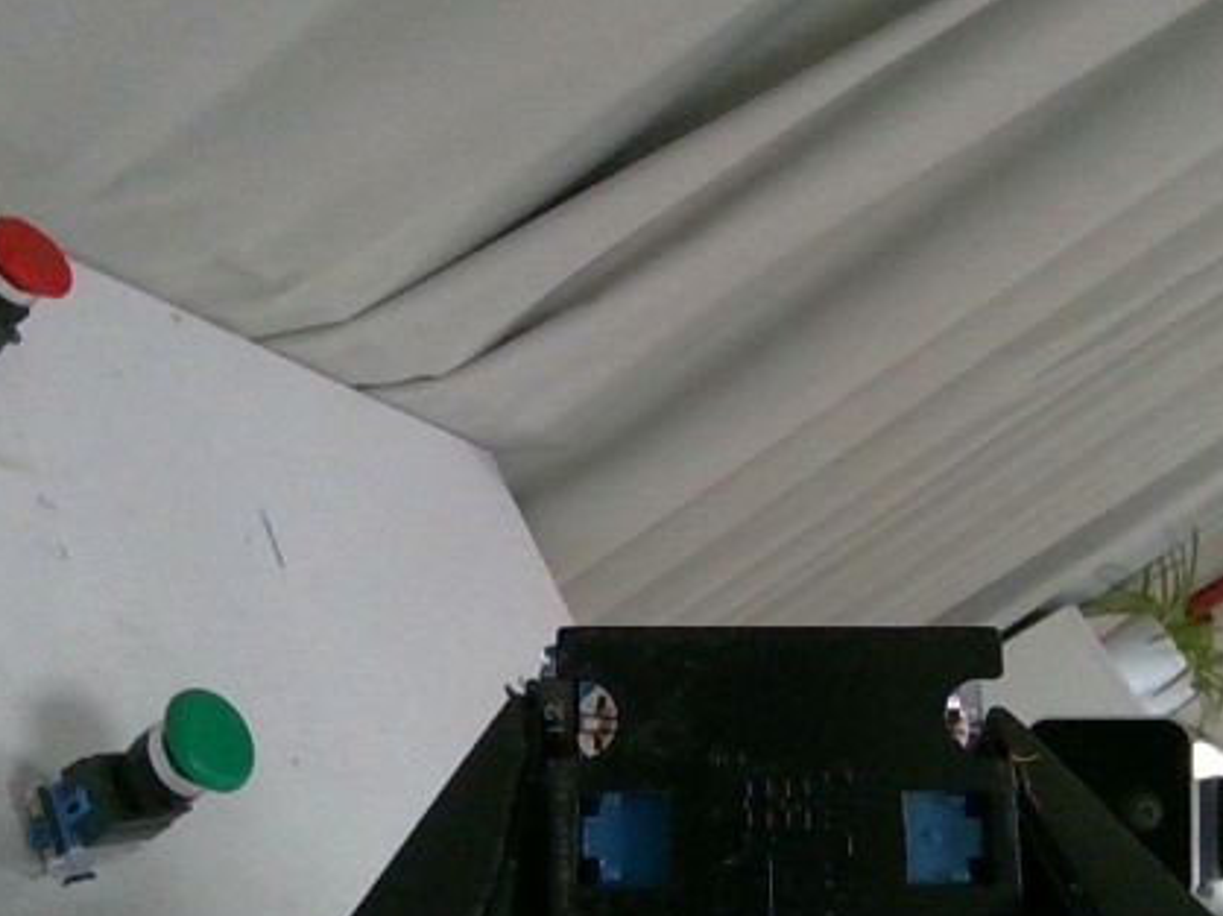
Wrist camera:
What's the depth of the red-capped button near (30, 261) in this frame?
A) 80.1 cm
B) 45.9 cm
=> B
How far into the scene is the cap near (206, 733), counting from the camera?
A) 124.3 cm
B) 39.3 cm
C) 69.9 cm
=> B
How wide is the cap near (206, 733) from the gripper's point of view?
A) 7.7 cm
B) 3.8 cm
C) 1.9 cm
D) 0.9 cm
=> B
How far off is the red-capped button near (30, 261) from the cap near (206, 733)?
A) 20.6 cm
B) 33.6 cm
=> A
